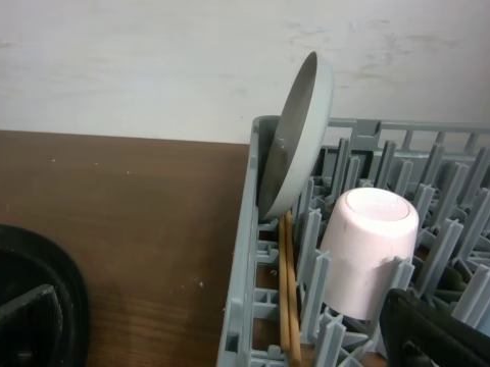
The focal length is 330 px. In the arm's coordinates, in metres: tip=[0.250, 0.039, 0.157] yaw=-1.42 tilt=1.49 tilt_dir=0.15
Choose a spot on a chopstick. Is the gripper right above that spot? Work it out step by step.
Chopstick: at (294, 335)
Spot straight below the gripper: below the picture
Gap right in the picture ≈ 0.056 m
Gap up in the picture ≈ 0.093 m
Picture right, in the arm's axes = (cos(yaw), sin(yaw)) = (cos(-1.42), sin(-1.42)) = (0.150, -0.989)
Picture up, in the arm's axes = (-sin(yaw), cos(yaw)) = (0.989, 0.150)
Move = gap right × picture right + gap up × picture up = 0.056 × (0.150, -0.989) + 0.093 × (0.989, 0.150) = (0.100, -0.041) m
Goal = tip + move = (0.250, 0.039) + (0.100, -0.041) = (0.350, -0.002) m
Distance to move = √(0.100² + (-0.041)²) = 0.108 m
Lined up (within 0.02 m)? 0.108 ≥ 0.02, so no
